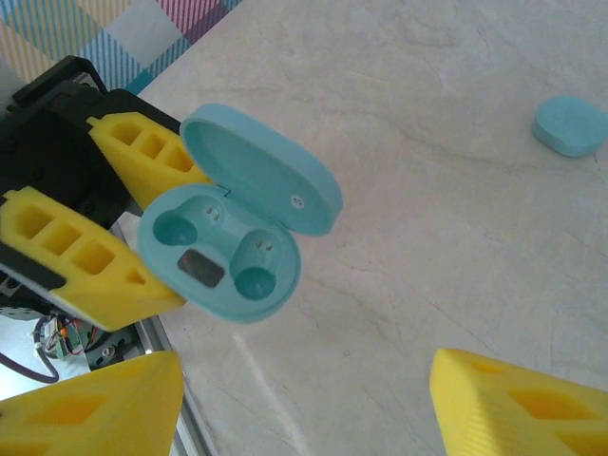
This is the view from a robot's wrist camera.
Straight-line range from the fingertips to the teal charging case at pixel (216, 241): 55 millimetres.
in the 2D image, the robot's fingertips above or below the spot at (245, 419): Above.
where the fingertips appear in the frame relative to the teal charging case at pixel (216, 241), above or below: Below.
